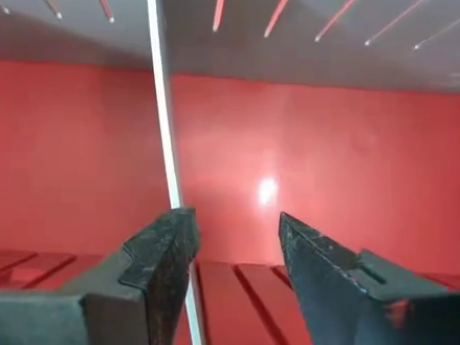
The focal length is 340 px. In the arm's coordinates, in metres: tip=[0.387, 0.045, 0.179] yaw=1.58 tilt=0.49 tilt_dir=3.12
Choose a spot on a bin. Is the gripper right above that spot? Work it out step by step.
Bin: at (13, 167)
Spot straight below the gripper: (211, 212)
Offset right in the picture: about -0.141 m
Offset up in the picture: about 0.031 m
Picture right, in the arm's axes = (cos(yaw), sin(yaw)) = (cos(1.58), sin(1.58)) = (-0.009, 1.000)
Picture up, in the arm's axes = (-sin(yaw), cos(yaw)) = (-1.000, -0.009)
Move = offset right * picture right + offset up * picture up = -0.141 * (-0.009, 1.000) + 0.031 * (-1.000, -0.009) = (-0.030, -0.141) m
Goal = tip + move = (0.387, 0.045) + (-0.030, -0.141) = (0.357, -0.096) m
Length of the move = sqrt((-0.030)^2 + (-0.141)^2) = 0.144 m
Lined up (within 0.02 m)? 0.144 >= 0.02, so no
